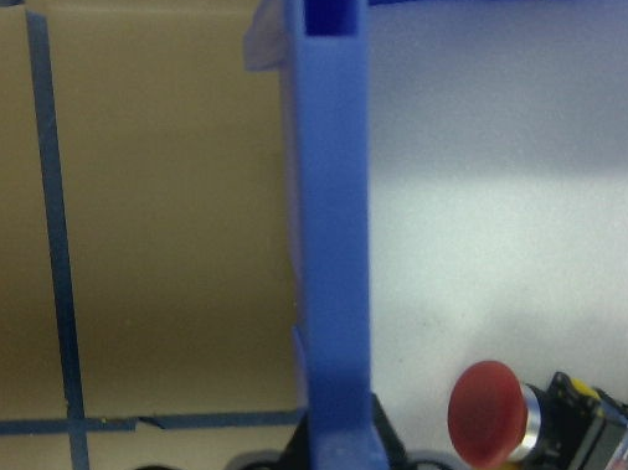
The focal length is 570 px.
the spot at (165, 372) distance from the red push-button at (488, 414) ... 18.1 centimeters
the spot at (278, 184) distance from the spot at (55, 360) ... 16.5 centimeters
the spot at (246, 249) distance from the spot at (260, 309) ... 3.7 centimeters
